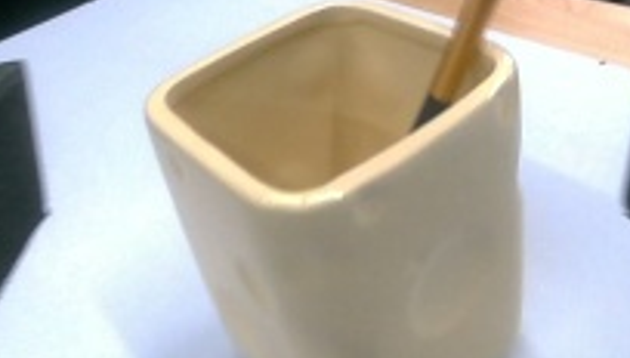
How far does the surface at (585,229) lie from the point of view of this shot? The depth of the surface at (585,229) is 0.275 metres.
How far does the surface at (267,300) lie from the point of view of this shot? The depth of the surface at (267,300) is 0.175 metres.
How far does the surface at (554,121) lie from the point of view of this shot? The depth of the surface at (554,121) is 0.333 metres.
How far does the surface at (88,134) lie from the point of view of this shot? The depth of the surface at (88,134) is 0.401 metres.
